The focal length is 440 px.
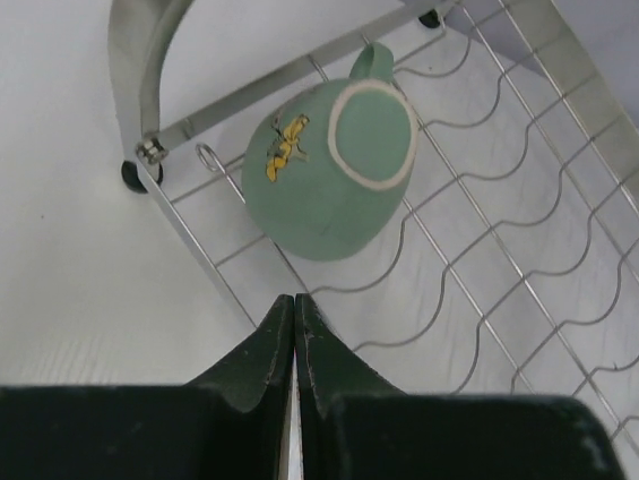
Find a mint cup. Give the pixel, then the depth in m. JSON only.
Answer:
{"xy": [334, 168], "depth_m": 0.181}

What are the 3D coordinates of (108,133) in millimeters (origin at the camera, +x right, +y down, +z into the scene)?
(-125, -63, 256)

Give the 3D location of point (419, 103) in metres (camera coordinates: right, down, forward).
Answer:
(0.075, -0.103, 0.338)

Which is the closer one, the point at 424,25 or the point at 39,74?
the point at 39,74

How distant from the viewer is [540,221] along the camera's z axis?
1.151ft

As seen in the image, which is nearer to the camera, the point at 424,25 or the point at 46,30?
the point at 46,30

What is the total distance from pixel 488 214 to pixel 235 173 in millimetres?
192

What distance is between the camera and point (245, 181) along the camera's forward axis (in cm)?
21.4

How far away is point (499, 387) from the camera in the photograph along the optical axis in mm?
313

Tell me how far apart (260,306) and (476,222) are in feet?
0.57

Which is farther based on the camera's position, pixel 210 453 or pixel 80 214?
pixel 80 214

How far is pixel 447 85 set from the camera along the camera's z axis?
0.35 metres

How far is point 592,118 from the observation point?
1.090 ft

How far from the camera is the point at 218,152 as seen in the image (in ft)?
0.91

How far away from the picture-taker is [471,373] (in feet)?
1.01

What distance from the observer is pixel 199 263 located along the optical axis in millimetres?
256

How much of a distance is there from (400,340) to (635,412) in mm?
211

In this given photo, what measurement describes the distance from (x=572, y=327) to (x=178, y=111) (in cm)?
32.8
